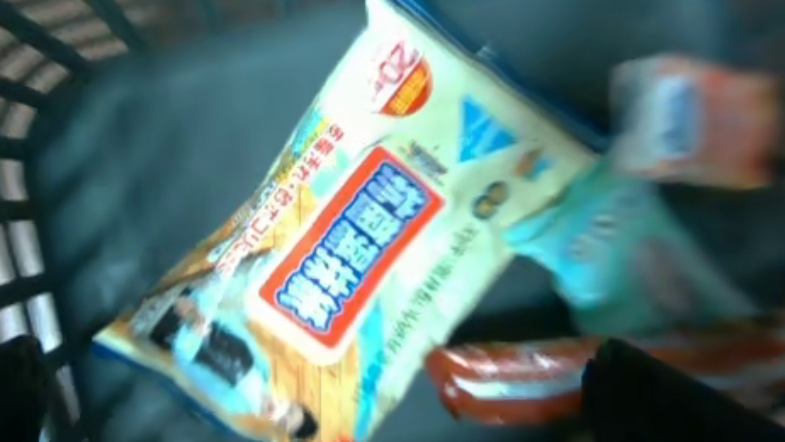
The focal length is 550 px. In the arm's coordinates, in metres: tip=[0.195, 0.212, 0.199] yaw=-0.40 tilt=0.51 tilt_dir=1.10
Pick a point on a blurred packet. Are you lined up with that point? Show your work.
Blurred packet: pixel (352, 233)
Spot straight below the gripper: (297, 273)
Error right in the image ≈ 0.024 m
Error up in the image ≈ 0.017 m
Image right, in the arm's axes = (cos(yaw), sin(yaw)) = (cos(-0.40), sin(-0.40)) = (0.921, -0.389)
Image up, in the arm's axes = (-sin(yaw), cos(yaw)) = (0.389, 0.921)
Move = error right × image right + error up × image up = 0.024 × (0.921, -0.389) + 0.017 × (0.389, 0.921) = (0.029, 0.006) m
Target = tip + move = (0.195, 0.212) + (0.029, 0.006) = (0.224, 0.218) m
Length of the move = √(0.029² + 0.006²) = 0.030 m
Lined up (within 0.02 m)? 0.030 ≥ 0.02, so no
